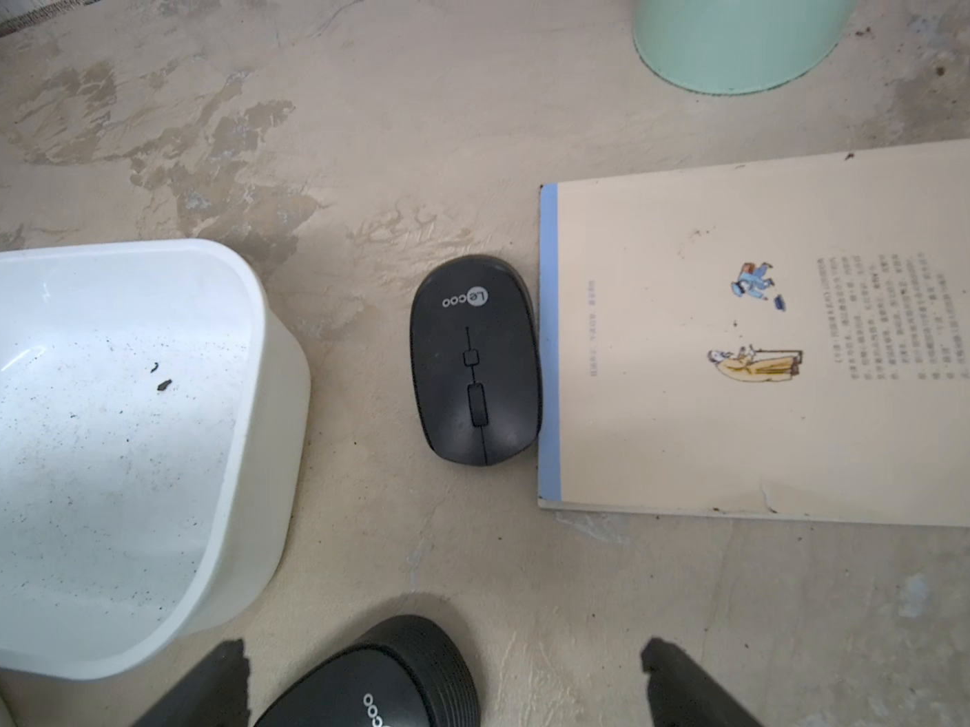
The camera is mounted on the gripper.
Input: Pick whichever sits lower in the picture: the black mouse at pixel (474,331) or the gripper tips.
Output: the gripper tips
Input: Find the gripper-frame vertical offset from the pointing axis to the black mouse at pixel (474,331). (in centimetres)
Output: 2.5 up
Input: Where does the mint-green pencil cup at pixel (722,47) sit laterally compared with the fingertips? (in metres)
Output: 0.135 to the right
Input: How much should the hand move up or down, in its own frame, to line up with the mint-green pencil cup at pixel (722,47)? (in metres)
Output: 0.135 up
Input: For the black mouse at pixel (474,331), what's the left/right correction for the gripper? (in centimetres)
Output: 1.1 to the right
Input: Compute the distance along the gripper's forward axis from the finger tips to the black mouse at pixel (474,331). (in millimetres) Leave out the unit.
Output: 136
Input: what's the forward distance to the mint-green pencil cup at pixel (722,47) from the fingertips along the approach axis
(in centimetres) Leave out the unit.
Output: 21.9
